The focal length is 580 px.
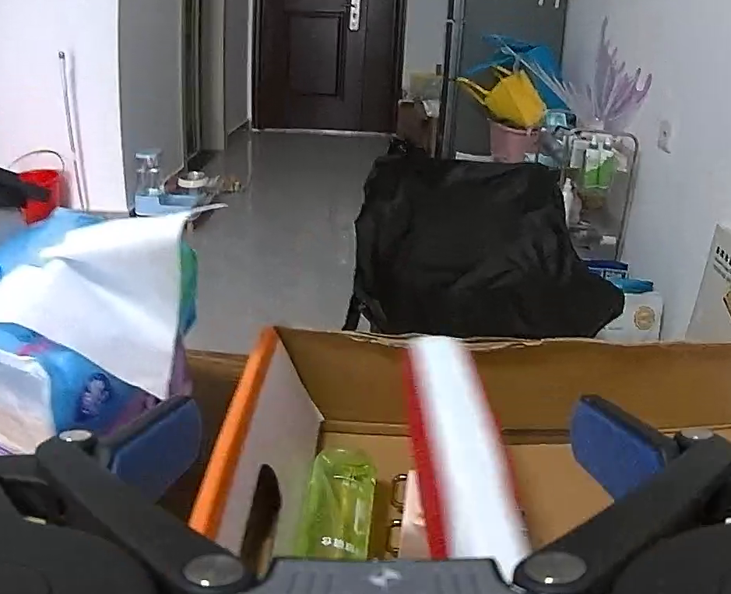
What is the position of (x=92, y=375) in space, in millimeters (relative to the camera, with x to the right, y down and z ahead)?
(-109, 33, 215)

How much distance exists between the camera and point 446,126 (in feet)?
9.17

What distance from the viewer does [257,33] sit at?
4128mm

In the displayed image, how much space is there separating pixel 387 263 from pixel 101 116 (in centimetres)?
174.0

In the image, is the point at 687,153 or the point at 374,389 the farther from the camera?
the point at 687,153

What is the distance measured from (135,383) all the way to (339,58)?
14.379 ft

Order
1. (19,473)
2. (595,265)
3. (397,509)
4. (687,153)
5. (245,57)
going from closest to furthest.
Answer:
(19,473), (397,509), (687,153), (595,265), (245,57)

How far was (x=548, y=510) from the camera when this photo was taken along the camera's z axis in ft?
0.94

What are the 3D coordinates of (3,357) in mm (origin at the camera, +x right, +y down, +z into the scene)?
(-137, 25, 190)

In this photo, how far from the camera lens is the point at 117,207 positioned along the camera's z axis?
8.216 ft

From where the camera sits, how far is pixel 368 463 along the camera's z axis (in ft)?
0.92

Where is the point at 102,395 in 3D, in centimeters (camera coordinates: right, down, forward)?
(-10.8, 4.1, 22.0)

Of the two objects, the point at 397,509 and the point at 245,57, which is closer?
the point at 397,509

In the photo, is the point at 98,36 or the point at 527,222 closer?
the point at 527,222

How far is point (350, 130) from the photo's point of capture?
444.1cm

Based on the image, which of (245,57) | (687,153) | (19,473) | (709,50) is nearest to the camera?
(19,473)

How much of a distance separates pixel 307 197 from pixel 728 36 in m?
2.26

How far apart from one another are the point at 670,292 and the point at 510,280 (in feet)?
1.76

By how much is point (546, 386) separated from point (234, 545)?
0.20 metres

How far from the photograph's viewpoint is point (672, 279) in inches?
57.73

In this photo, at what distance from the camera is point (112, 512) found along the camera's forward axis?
0.239 ft

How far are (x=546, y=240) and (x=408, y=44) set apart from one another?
131.42 inches

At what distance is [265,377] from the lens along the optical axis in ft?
0.91
